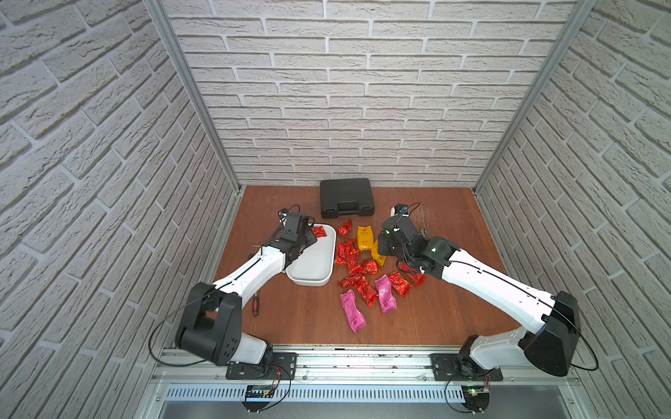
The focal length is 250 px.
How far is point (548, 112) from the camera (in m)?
0.846
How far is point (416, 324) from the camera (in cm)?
84.1
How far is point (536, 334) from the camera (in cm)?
42.0
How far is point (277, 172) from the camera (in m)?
1.207
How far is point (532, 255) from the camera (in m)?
0.910
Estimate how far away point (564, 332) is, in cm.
40.2
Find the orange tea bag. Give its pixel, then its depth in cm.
(363, 233), 102.6 cm
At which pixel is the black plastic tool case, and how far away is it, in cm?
(338, 196), 117.7 cm
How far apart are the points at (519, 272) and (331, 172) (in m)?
0.885
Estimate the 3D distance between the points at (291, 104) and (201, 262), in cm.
69.6
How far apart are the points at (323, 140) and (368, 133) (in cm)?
18.9
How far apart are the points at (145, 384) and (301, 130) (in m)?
0.963
